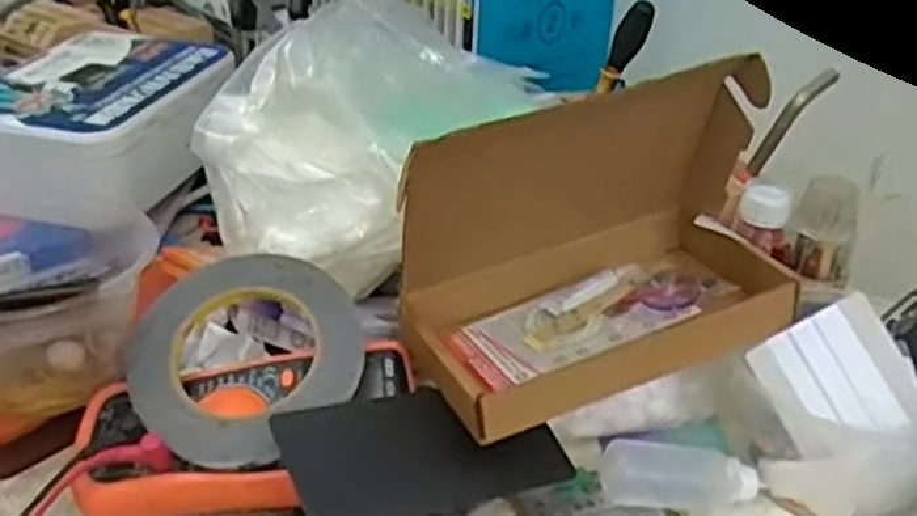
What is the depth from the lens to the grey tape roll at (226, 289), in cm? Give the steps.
Edges: (125, 361), (364, 361)
True size parallel to the image plane ≈ 13.0 cm
Size in the image = 364 − 125 = 239 px
Focal length ≈ 970 px
Distance from the camera = focal length × true size / size in the image = 970 × 13.0 / 239 = 52.8 cm
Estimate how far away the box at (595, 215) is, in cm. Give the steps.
Edges: (417, 369), (786, 267)
True size parallel to the image plane ≈ 20.9 cm
Size in the image = √((786 − 417)² + (369 − 267)²) = 383 px
Distance from the camera = focal length × true size / size in the image = 970 × 20.9 / 383 = 52.9 cm
